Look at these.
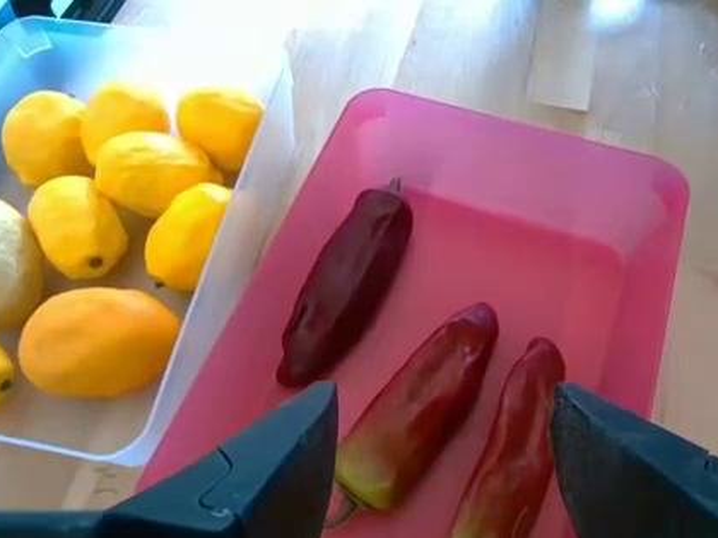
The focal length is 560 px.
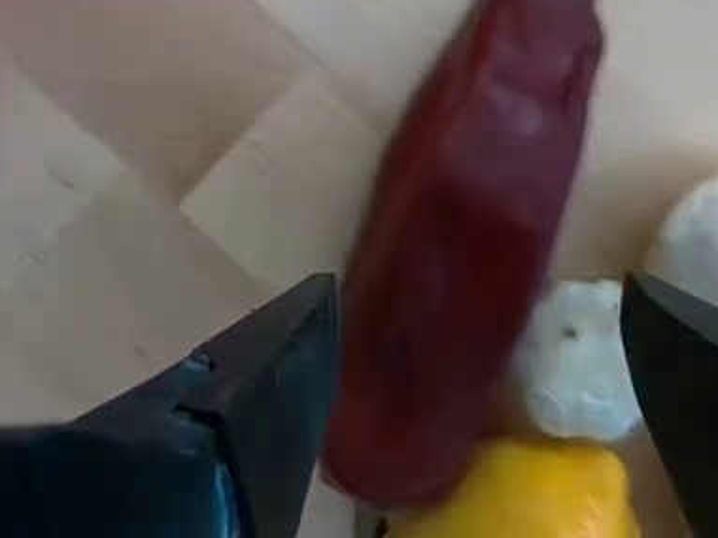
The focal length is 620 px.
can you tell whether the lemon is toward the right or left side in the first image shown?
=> left
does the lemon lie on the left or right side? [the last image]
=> right
